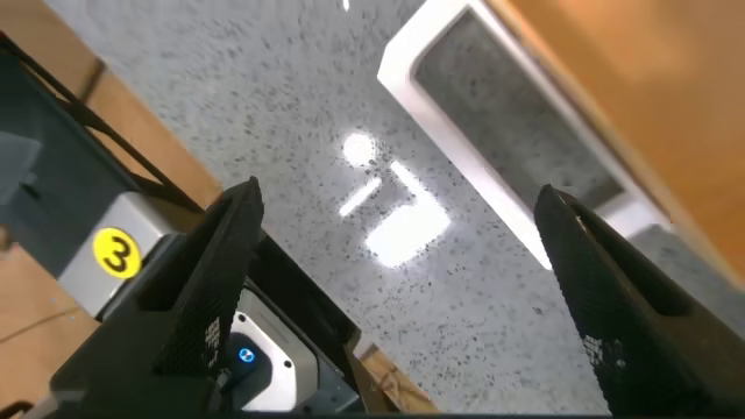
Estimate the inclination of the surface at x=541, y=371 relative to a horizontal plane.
approx. 0 degrees
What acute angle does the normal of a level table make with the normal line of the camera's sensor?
approx. 23 degrees
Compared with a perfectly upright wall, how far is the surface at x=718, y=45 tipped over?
approx. 89 degrees
